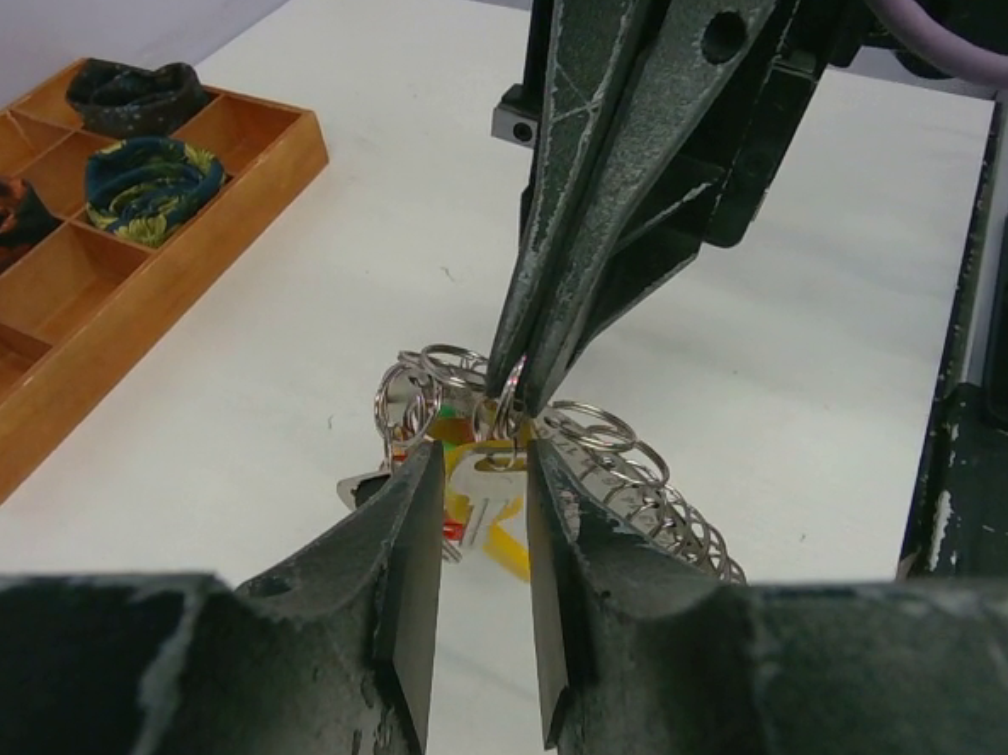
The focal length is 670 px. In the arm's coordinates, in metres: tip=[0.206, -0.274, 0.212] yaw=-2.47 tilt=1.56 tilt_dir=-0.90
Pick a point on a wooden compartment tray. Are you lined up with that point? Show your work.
Wooden compartment tray: at (87, 283)
Spot straight below the gripper: (485, 469)
Offset right in the picture ~ -0.302 m
Offset up in the picture ~ 0.267 m
Picture right, in the arm's axes = (cos(yaw), sin(yaw)) = (cos(-2.47), sin(-2.47)) = (-0.783, -0.622)
Picture up, in the arm's axes = (-sin(yaw), cos(yaw)) = (0.622, -0.783)
Move = offset right * picture right + offset up * picture up = -0.302 * (-0.783, -0.622) + 0.267 * (0.622, -0.783) = (0.403, -0.021) m
Target = tip + move = (0.206, -0.274) + (0.403, -0.021) = (0.609, -0.295) m
Distance to move = sqrt(0.403**2 + (-0.021)**2) = 0.404 m
Lined up (within 0.02 m)? 0.404 >= 0.02, so no
